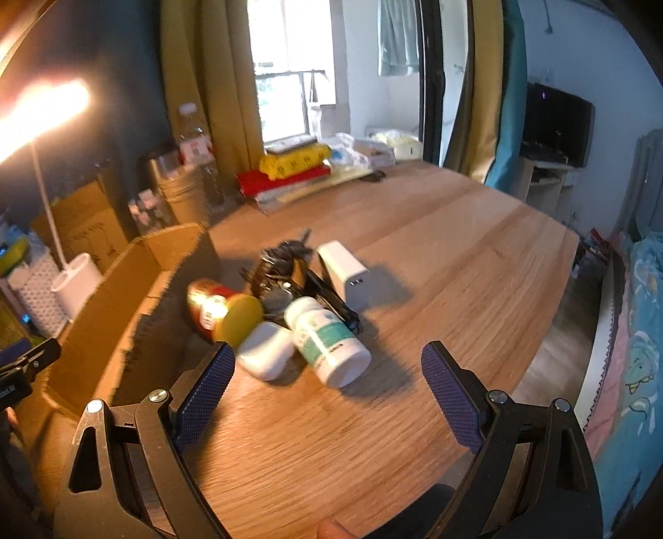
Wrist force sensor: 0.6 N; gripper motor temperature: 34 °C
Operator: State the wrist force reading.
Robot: 0.6 N
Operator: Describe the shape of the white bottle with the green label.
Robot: roughly cylindrical
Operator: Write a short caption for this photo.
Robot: Open gripper over a cluttered wooden table
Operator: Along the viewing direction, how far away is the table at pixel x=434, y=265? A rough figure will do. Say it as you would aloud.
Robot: twenty-nine centimetres
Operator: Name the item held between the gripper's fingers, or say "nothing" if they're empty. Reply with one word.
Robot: nothing
